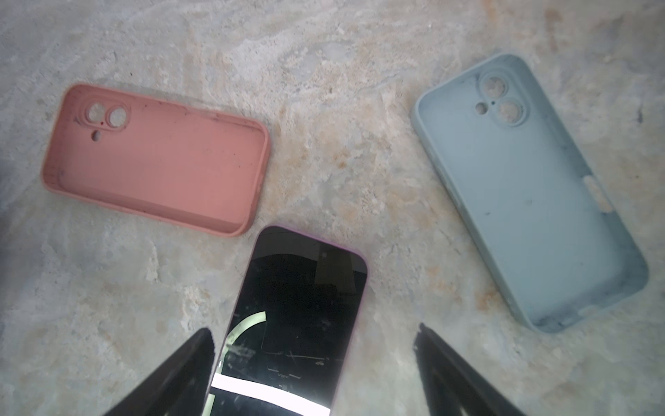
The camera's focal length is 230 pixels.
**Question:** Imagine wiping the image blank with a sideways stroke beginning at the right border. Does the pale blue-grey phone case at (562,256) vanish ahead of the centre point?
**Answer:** yes

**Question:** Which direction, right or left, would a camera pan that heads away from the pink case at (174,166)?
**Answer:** right

